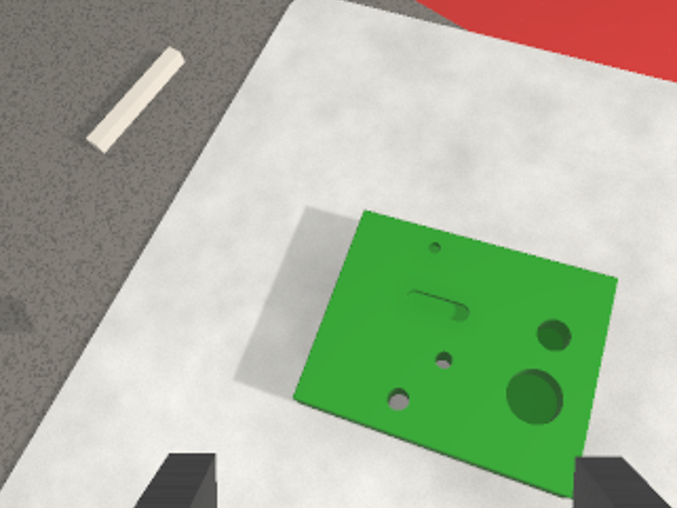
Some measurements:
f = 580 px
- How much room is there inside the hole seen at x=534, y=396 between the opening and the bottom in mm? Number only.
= 12
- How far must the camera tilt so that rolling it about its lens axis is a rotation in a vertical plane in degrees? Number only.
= 66
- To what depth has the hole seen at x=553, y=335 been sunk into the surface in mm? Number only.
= 14
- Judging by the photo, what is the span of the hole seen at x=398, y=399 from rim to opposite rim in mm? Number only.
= 9
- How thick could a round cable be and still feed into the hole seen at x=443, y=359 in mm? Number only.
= 7
